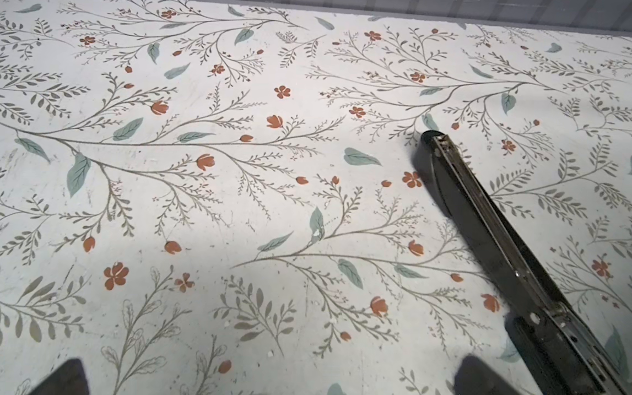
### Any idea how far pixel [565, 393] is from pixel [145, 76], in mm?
387

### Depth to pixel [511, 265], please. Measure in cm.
26.1

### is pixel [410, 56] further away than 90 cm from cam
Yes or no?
no

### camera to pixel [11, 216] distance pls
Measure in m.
0.242

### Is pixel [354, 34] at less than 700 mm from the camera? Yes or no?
yes

